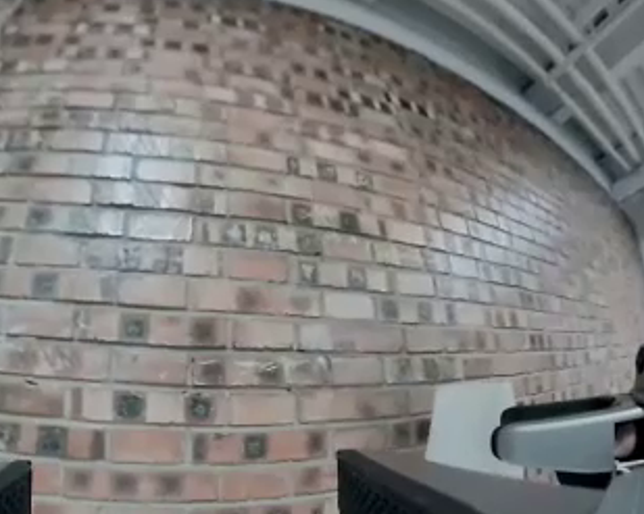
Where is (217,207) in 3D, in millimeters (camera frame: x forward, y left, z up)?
(564, 185, 96)

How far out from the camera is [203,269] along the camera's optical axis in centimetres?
50.3

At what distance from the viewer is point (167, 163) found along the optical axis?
0.550 meters

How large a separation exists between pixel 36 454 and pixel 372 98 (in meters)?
1.175

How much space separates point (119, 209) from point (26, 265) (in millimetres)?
190

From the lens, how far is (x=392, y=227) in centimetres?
77.5

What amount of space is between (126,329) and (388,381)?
49.3cm

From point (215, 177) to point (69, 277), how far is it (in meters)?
0.332

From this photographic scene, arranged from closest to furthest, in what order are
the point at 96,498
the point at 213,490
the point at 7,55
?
the point at 96,498, the point at 213,490, the point at 7,55

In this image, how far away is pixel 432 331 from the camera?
0.722 meters

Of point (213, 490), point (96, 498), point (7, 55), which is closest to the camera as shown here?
point (96, 498)

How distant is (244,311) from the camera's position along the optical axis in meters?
0.513

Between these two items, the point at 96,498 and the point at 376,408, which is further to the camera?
the point at 376,408

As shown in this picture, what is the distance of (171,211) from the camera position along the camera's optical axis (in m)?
0.515

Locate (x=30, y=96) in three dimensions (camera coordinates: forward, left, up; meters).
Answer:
(0.458, 0.574, 0.388)

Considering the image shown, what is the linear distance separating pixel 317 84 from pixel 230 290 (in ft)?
2.197

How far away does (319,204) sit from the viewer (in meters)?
0.688

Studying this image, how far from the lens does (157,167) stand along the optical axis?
1.756 ft

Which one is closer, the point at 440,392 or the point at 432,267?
the point at 440,392

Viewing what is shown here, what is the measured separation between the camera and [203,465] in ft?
1.264

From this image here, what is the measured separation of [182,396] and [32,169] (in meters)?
0.500

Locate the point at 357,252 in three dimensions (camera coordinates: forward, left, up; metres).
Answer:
(0.688, -0.073, 0.009)

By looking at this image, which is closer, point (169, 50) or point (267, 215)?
point (267, 215)
